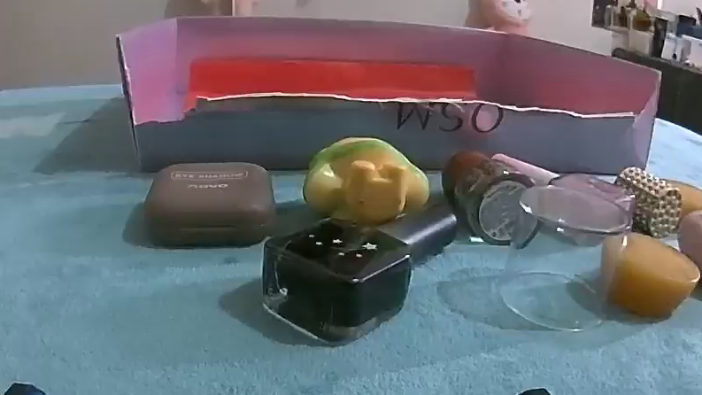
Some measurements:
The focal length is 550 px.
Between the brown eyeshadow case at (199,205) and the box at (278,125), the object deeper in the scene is the box.
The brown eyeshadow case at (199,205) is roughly 5 cm across.
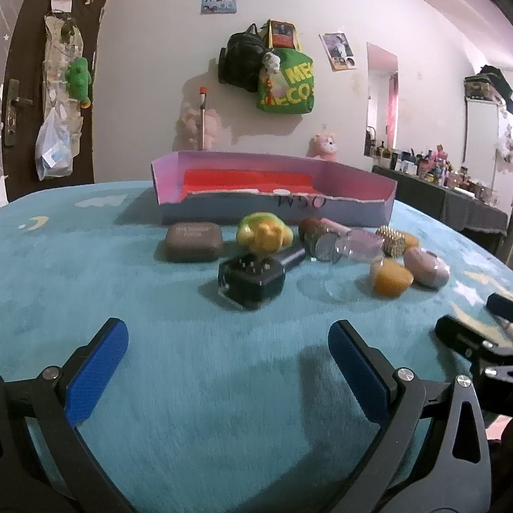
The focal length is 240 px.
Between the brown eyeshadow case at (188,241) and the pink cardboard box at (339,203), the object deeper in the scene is the pink cardboard box.
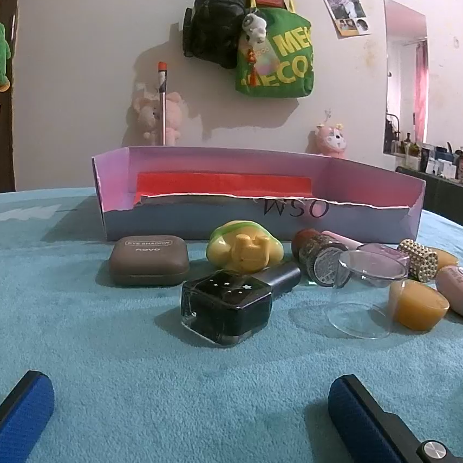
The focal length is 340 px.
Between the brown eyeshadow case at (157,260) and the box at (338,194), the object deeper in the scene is the box.
